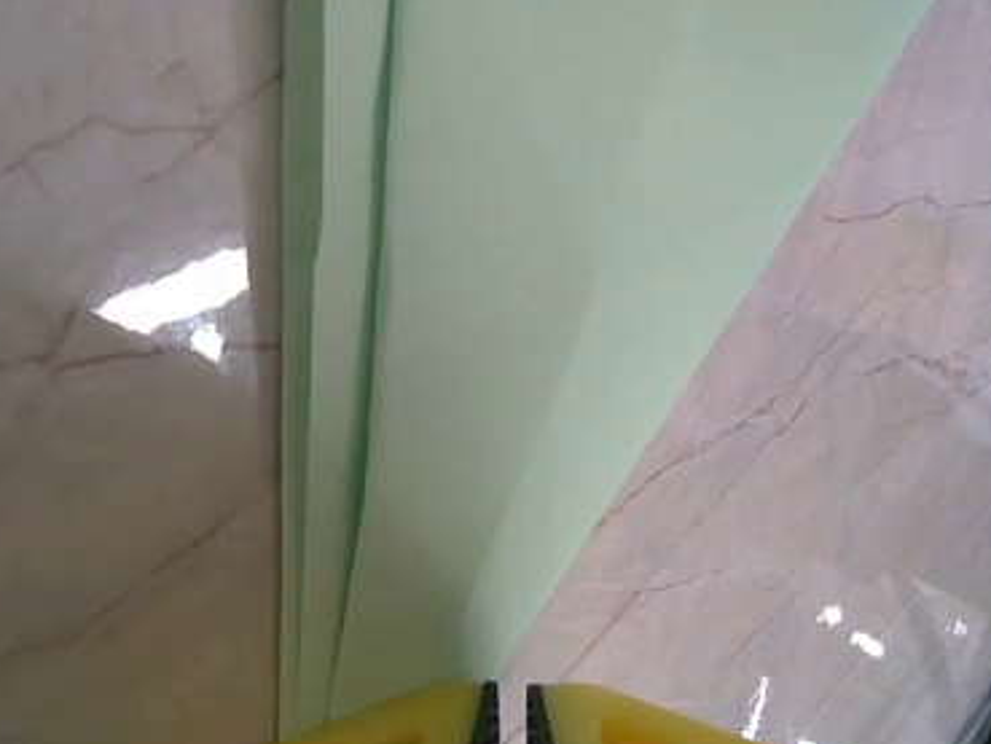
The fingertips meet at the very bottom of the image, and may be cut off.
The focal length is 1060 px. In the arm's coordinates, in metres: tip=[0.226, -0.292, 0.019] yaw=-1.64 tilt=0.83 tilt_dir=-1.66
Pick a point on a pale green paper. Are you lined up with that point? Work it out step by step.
Pale green paper: at (619, 119)
Going straight down, the gripper lands at: (469, 707)
Gap right in the image ≈ 0.016 m
Gap up in the image ≈ 0.051 m
Image right, in the arm's axes = (cos(yaw), sin(yaw)) = (cos(-1.64), sin(-1.64)) = (-0.069, -0.998)
Image up, in the arm's axes = (-sin(yaw), cos(yaw)) = (0.998, -0.069)
Move = gap right × image right + gap up × image up = 0.016 × (-0.069, -0.998) + 0.051 × (0.998, -0.069) = (0.050, -0.019) m
Goal = tip + move = (0.226, -0.292) + (0.050, -0.019) = (0.276, -0.311) m
Length of the move = √(0.050² + (-0.019)²) = 0.053 m
Lined up (within 0.02 m)? 0.053 ≥ 0.02, so no
